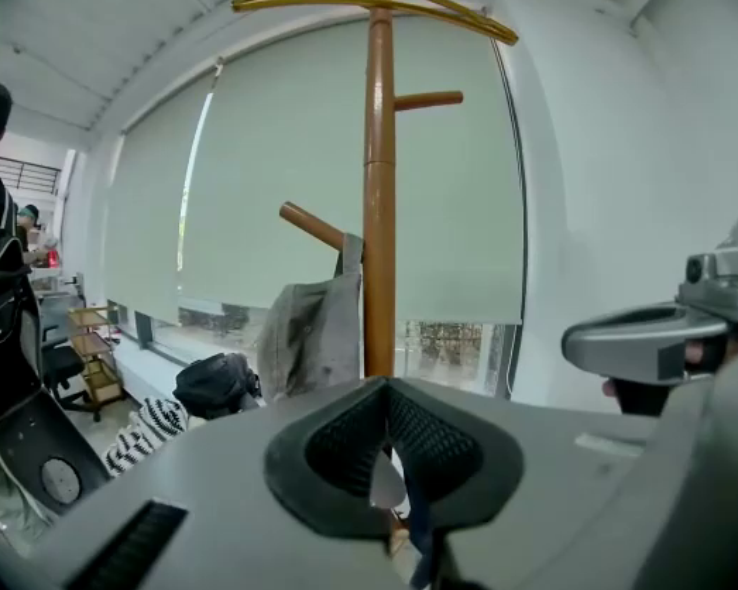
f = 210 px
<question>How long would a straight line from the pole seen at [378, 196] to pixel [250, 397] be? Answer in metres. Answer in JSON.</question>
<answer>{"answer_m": 1.08}</answer>
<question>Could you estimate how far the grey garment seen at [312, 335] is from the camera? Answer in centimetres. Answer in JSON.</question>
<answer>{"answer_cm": 16}</answer>
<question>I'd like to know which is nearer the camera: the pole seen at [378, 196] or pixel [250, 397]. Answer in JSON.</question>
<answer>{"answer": "pole seen at [378, 196]"}</answer>
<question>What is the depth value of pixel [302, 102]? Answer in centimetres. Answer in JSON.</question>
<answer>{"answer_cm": 75}</answer>
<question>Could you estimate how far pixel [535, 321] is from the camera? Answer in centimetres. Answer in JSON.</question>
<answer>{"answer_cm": 64}</answer>
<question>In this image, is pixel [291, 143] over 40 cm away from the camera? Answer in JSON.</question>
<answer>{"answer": true}</answer>
